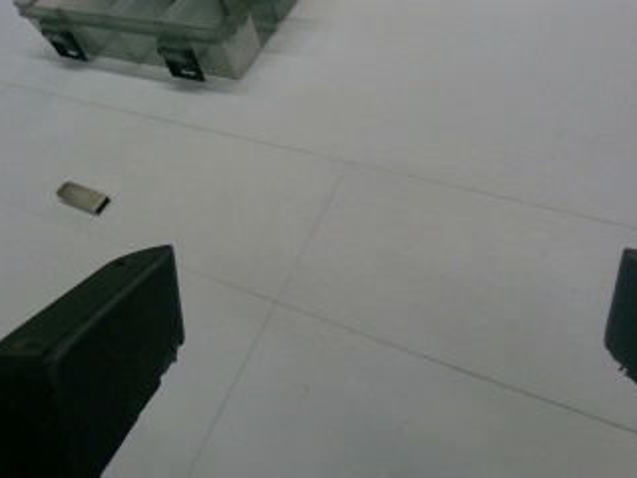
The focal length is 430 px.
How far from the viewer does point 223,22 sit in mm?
278

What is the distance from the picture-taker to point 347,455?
17.7 cm

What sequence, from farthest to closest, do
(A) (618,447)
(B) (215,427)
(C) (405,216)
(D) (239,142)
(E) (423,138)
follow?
(D) (239,142)
(E) (423,138)
(C) (405,216)
(B) (215,427)
(A) (618,447)

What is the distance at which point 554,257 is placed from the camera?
0.654 ft

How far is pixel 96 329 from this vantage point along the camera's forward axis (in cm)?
6.6

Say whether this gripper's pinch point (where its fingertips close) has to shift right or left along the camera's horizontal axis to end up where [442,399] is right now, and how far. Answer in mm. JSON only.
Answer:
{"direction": "right", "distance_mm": 35}

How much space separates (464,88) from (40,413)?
0.886ft

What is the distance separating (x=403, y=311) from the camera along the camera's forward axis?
0.202 metres

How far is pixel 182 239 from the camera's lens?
252 millimetres

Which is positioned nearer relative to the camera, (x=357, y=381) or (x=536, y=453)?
(x=536, y=453)

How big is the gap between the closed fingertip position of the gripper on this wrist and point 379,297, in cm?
10.0

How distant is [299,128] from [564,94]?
16.2cm

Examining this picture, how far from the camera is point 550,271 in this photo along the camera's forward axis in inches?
7.72

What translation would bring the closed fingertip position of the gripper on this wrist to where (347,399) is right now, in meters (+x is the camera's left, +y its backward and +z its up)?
(0.005, -0.077, -0.064)

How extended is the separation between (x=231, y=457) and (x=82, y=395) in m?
0.143

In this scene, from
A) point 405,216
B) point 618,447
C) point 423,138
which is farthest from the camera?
point 423,138

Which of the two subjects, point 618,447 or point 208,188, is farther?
point 208,188

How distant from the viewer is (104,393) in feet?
0.223

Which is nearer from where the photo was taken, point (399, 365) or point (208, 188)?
point (399, 365)

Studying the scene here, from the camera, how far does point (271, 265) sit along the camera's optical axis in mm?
230

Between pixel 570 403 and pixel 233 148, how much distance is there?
9.00 inches

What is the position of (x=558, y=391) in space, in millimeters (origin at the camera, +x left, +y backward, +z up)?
(-99, -171, -63)

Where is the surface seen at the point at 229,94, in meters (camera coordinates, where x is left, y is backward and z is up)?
(0.061, -0.307, 0.101)

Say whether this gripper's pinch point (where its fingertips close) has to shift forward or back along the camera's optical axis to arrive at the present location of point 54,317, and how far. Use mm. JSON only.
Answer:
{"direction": "back", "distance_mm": 45}

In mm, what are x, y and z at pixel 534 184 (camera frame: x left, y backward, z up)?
(-115, -221, 29)

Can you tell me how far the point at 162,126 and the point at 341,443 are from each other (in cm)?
23.6

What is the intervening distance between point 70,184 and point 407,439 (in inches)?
10.14
